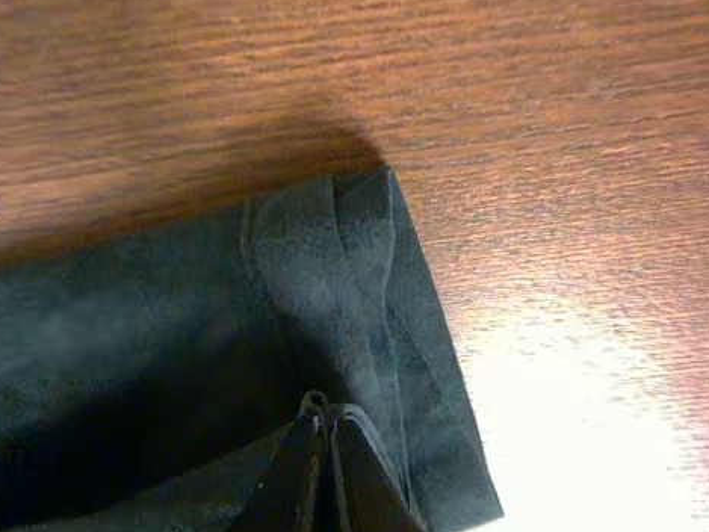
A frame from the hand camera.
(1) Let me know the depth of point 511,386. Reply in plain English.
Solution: 168mm, roughly.
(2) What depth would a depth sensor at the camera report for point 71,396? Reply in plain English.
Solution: Looks like 157mm.
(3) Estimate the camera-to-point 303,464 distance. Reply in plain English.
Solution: It's 72mm away.
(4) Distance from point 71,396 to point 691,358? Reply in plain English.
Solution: Around 207mm.
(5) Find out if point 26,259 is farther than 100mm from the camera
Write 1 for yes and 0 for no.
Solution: 1
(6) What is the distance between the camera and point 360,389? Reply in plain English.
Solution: Roughly 153mm from the viewpoint.
